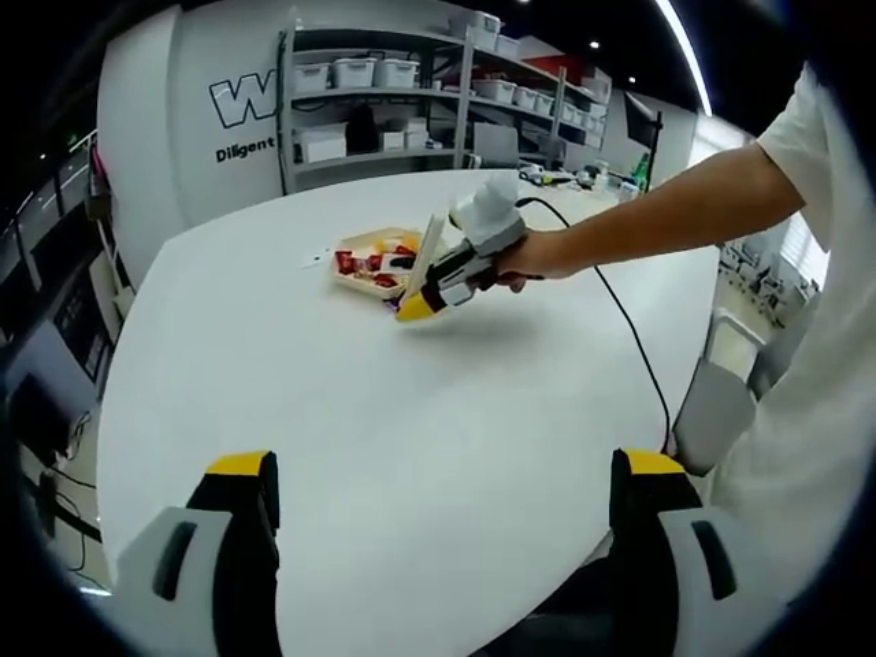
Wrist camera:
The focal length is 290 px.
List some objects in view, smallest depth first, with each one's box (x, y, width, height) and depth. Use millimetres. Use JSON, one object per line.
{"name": "red snack packet", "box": [335, 250, 20, 25], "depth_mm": 453}
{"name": "green bottle", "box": [632, 152, 18, 40], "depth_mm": 996}
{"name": "white plastic bin", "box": [474, 79, 42, 25], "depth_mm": 2112}
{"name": "white plastic bin", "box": [513, 86, 25, 25], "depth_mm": 2276}
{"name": "gray chair", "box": [472, 123, 48, 45], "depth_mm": 2373}
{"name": "white plastic bin", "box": [534, 92, 20, 24], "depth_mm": 2469}

